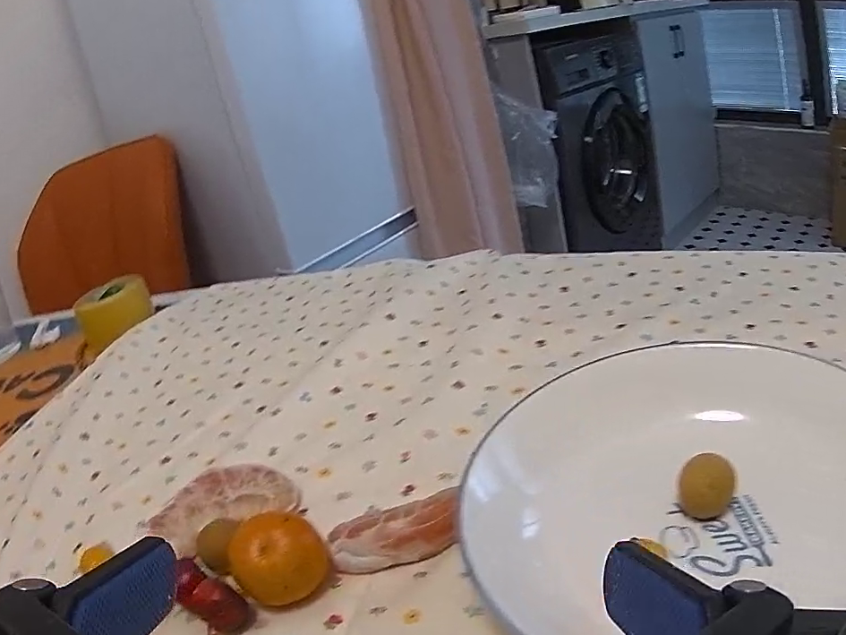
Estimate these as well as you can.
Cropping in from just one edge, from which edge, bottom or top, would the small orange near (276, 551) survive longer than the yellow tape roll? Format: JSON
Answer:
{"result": "top"}
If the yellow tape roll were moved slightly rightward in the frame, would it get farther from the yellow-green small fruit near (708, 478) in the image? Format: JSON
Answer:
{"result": "no"}
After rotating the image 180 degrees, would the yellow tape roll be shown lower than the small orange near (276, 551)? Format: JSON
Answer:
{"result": "yes"}
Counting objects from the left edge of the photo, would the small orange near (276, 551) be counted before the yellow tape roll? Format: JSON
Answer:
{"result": "no"}
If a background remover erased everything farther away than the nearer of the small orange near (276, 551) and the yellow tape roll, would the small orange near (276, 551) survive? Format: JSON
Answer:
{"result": "yes"}
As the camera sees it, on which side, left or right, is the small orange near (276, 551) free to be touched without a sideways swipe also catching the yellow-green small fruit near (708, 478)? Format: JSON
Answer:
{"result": "left"}
